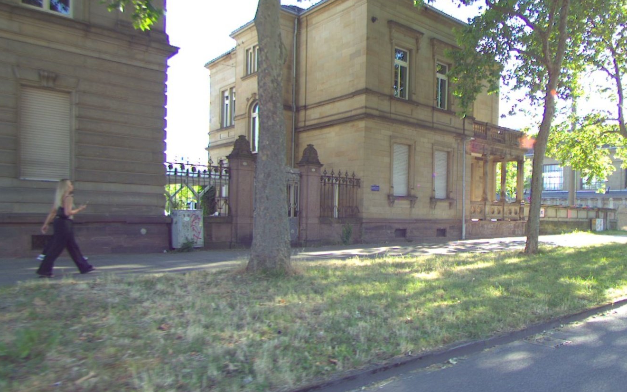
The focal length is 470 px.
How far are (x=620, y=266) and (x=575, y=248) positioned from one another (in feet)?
14.7

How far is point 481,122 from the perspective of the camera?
74.2ft

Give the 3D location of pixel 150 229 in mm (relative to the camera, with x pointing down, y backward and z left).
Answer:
(875, -13041, 4310)

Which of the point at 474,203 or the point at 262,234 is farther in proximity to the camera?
the point at 474,203

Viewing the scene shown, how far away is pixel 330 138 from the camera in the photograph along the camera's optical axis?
19.4 metres

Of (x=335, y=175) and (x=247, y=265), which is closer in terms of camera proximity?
(x=247, y=265)

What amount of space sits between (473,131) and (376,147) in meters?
6.31

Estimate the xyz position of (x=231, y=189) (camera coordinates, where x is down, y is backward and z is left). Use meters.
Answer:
(-0.18, -14.74, 2.46)

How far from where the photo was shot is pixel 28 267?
9.50 m

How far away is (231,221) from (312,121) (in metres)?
7.43

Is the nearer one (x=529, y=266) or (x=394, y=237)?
(x=529, y=266)

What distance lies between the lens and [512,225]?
23855 millimetres

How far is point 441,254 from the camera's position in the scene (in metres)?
13.0

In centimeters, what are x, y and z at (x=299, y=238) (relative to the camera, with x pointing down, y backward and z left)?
(142, -1622, 45)

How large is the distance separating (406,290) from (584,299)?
3157 millimetres

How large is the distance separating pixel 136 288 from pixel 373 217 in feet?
38.1

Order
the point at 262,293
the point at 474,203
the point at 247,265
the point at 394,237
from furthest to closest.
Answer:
the point at 474,203 → the point at 394,237 → the point at 247,265 → the point at 262,293

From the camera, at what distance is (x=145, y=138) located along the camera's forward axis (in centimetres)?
1305

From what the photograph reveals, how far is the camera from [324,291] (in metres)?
7.37

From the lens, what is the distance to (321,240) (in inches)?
646

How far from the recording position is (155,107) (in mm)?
13233

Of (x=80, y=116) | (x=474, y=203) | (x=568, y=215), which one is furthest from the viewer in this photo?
(x=568, y=215)

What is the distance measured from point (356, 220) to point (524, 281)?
29.4ft
